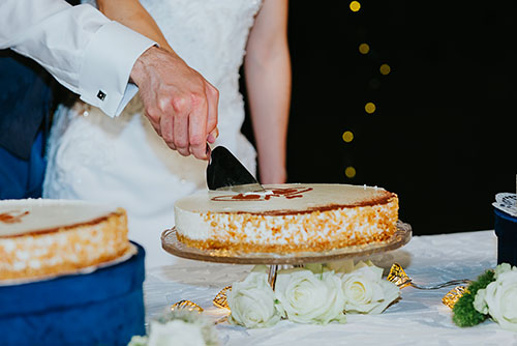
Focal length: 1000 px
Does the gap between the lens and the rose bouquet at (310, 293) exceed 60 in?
No
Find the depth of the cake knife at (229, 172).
Approximately 132.1 cm
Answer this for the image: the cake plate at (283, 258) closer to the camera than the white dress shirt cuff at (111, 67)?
Yes
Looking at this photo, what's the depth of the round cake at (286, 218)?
Approximately 113.3 cm
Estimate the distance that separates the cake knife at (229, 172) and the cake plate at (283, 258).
Approximately 24.3 cm
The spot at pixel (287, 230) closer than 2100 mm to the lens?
Yes
